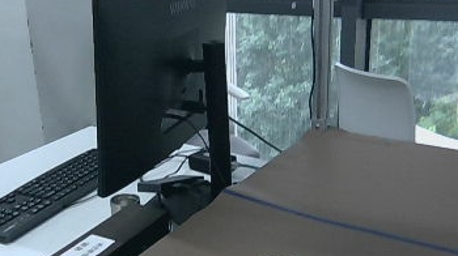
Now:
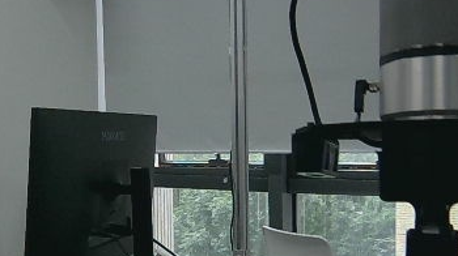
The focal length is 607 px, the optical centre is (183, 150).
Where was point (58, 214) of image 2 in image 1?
[128, 109]
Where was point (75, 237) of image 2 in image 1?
[147, 126]
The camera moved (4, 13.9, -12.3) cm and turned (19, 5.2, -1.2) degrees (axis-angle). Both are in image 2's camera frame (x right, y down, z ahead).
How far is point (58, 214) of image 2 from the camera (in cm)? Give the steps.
In image 1: (128, 109)
Lens distortion: small
With the camera's turn undone = (128, 109) rotated by (-19, -5.2, 1.2) degrees = (67, 313)
Shift in y = 313 - 214 = 99 px
Pixels from centre = 313 - 150 = 163 px
Depth = (focal length * move down - pixels from centre * move ahead) / shift = (607 * 13.9 - 163 * (-12.3)) / 99 = (8437.3 - (-2004.9)) / 99 = 10442.2 / 99 = 105.5 cm
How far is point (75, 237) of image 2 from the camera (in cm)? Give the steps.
In image 1: (147, 126)
Lens distortion: small
With the camera's turn undone = (147, 126) rotated by (-19, -5.2, 1.2) degrees = (86, 332)
Shift in y = 332 - 237 = 95 px
Pixels from centre = 332 - 150 = 182 px
Depth = (focal length * move down - pixels from centre * move ahead) / shift = (607 * 13.9 - 182 * (-12.3)) / 95 = (8437.3 - (-2238.6)) / 95 = 10675.9 / 95 = 112.4 cm
